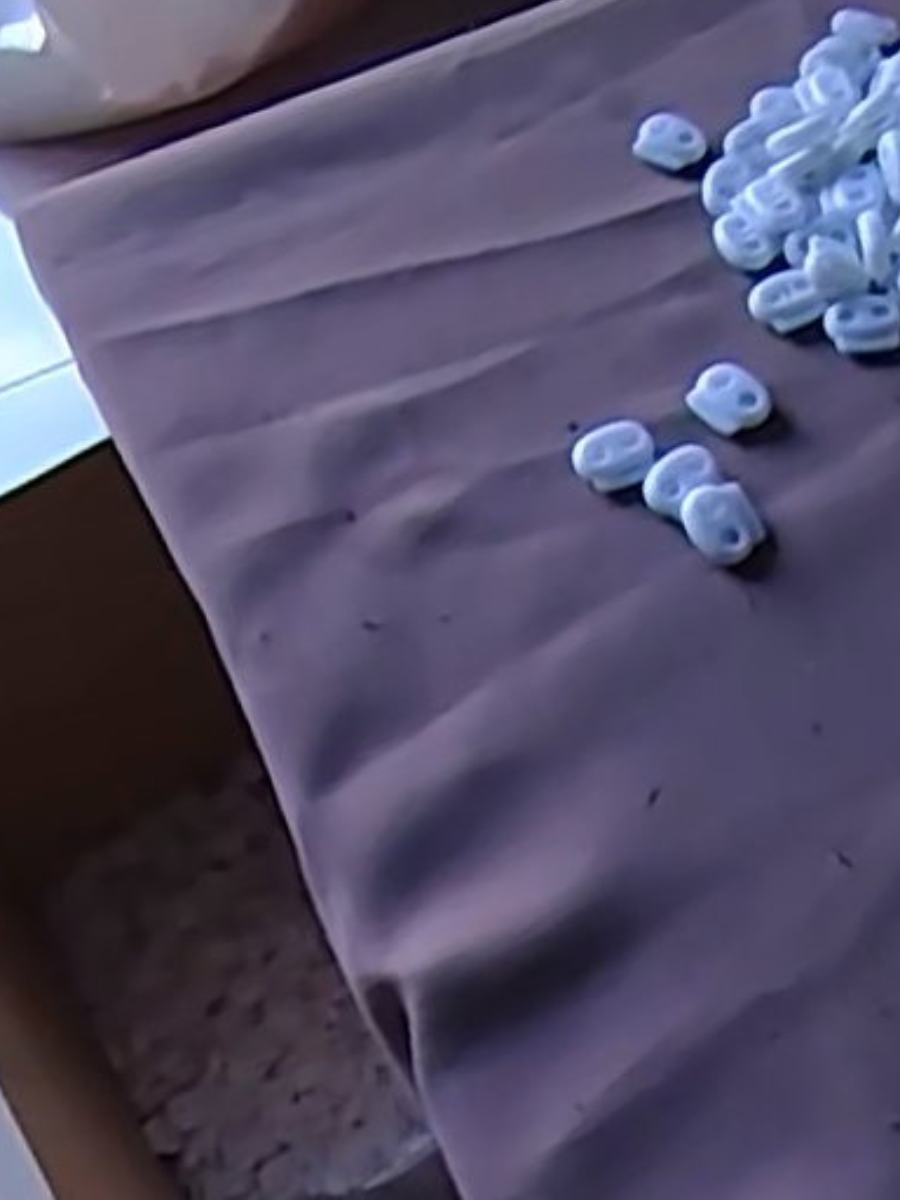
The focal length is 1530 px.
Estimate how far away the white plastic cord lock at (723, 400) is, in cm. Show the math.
Edge pixels: (700, 373), (762, 426)
Actual span ≈ 2.2 cm
Span in the image = √((762 − 700)² + (426 − 373)²) = 82 px
Distance = focal length × actual span ÷ span in the image = 1530 × 2.2 ÷ 82 = 41.0 cm
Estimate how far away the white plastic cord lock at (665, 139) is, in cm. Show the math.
Edge pixels: (632, 145), (708, 145)
Actual span ≈ 2.4 cm
Span in the image = 708 − 632 = 76 px
Distance = focal length × actual span ÷ span in the image = 1530 × 2.4 ÷ 76 = 48.3 cm
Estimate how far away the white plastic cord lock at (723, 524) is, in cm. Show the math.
Edge pixels: (700, 486), (744, 560)
Actual span ≈ 2.2 cm
Span in the image = √((744 − 700)² + (560 − 486)²) = 86 px
Distance = focal length × actual span ÷ span in the image = 1530 × 2.2 ÷ 86 = 39.1 cm
